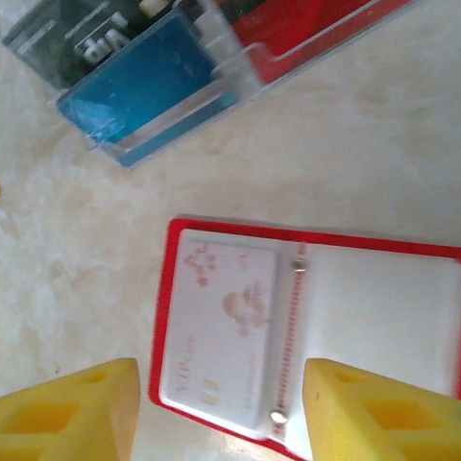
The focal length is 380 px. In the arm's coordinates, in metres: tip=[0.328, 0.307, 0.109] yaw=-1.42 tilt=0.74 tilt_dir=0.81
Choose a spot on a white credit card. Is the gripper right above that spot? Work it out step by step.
White credit card: pixel (212, 379)
Going straight down, the gripper lands at: (320, 331)
Gap right in the picture ≈ -0.054 m
Gap up in the picture ≈ -0.026 m
Picture right, in the arm's axes = (cos(yaw), sin(yaw)) = (cos(-1.42), sin(-1.42)) = (0.150, -0.989)
Picture up, in the arm's axes = (-sin(yaw), cos(yaw)) = (0.989, 0.150)
Move = gap right × picture right + gap up × picture up = -0.054 × (0.150, -0.989) + (-0.026) × (0.989, 0.150) = (-0.034, 0.050) m
New position = tip + move = (0.328, 0.307) + (-0.034, 0.050) = (0.294, 0.357) m
Distance to move = √((-0.034)² + 0.050²) = 0.060 m
Lined up (within 0.02 m)? 0.060 ≥ 0.02, so no
